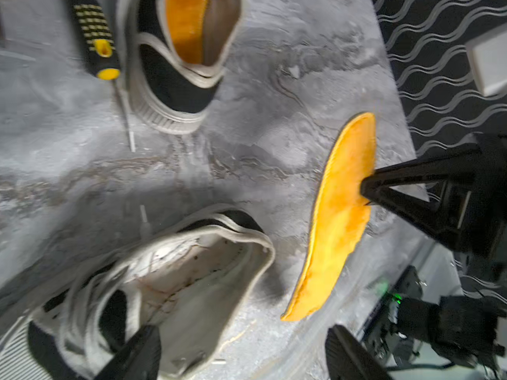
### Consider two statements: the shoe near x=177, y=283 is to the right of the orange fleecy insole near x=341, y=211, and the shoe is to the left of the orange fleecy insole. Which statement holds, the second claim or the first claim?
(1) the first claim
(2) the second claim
2

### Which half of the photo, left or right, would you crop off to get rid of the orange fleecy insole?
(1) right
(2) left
1

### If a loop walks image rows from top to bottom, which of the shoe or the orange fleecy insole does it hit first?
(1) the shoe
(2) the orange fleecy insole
2

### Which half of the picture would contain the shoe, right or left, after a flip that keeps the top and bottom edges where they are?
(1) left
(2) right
2

